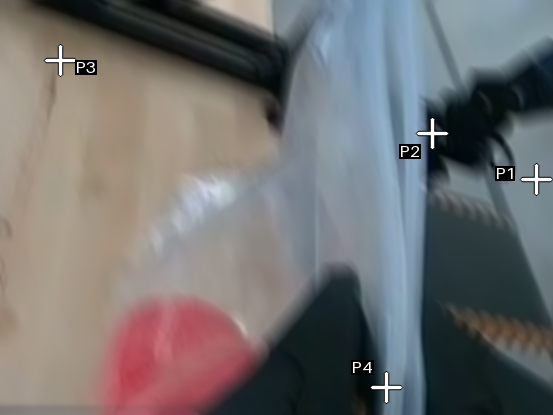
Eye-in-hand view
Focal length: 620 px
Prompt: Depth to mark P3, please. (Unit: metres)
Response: Around 0.524 metres.

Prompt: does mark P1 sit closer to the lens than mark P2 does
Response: No.

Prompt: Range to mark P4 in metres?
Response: Around 0.079 metres.

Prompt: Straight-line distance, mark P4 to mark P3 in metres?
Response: Around 0.508 metres.

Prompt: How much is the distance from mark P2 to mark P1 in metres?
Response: Around 2.073 metres.

